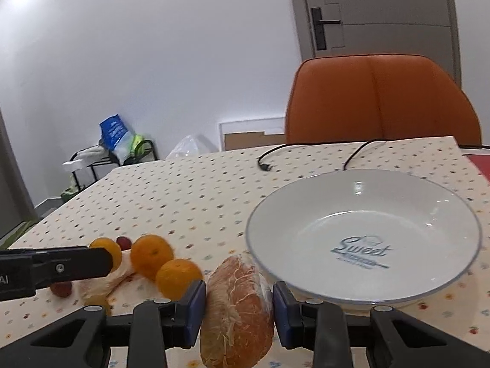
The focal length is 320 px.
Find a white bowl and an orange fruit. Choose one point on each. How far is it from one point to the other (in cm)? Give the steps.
White bowl: pixel (354, 237), depth ≈ 29.3 cm
Orange fruit: pixel (176, 274), depth ≈ 25.1 cm
Gap across the image ≈ 16.3 cm
Depth gap = 29.3 − 25.1 = 4.2 cm
Distance = √(gap across the image² + depth gap²) = √(16.3² + 4.2²) = 16.8 cm
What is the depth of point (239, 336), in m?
0.11
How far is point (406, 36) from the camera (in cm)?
132.5
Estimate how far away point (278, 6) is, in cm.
145.0
